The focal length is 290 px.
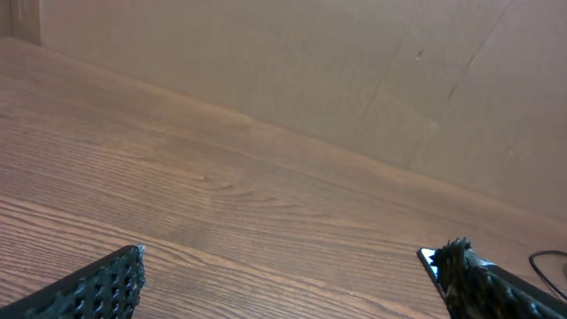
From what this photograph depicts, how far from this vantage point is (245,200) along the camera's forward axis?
386 mm

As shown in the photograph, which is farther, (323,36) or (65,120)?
(323,36)

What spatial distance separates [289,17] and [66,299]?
1.814 ft

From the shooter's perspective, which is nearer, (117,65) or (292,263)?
(292,263)

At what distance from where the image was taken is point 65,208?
284 millimetres

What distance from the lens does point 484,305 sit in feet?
0.236

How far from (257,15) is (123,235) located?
436mm

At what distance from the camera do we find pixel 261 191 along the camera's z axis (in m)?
0.412

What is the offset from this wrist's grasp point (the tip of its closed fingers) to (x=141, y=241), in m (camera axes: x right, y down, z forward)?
(-0.140, 0.046, 0.187)

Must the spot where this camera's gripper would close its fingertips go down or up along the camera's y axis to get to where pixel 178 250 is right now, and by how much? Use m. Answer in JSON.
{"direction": "down", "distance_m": 0.056}

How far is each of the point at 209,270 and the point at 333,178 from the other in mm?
291

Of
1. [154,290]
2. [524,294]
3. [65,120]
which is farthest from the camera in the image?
[65,120]

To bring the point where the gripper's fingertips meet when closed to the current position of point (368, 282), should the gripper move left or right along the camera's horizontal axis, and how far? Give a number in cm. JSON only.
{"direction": "right", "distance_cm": 9.8}

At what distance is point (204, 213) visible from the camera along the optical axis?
341mm

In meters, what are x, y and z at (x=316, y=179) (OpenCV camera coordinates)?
(0.054, 0.032, 0.489)

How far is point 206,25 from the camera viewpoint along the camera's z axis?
0.540 m

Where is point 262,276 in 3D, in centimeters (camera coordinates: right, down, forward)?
(-2.3, 11.9, 29.4)

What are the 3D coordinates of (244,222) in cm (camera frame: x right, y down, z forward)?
(-4.9, 7.6, 35.0)

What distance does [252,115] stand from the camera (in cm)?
62.1

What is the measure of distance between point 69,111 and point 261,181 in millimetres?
303

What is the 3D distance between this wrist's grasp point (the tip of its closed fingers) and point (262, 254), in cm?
23.5

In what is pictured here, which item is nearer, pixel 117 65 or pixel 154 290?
pixel 154 290

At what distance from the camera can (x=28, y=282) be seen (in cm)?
22.1

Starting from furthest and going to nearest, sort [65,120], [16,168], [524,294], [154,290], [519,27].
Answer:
[519,27], [65,120], [16,168], [154,290], [524,294]

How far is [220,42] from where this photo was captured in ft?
1.816

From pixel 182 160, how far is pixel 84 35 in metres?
0.376

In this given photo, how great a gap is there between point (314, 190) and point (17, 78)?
50.1 cm
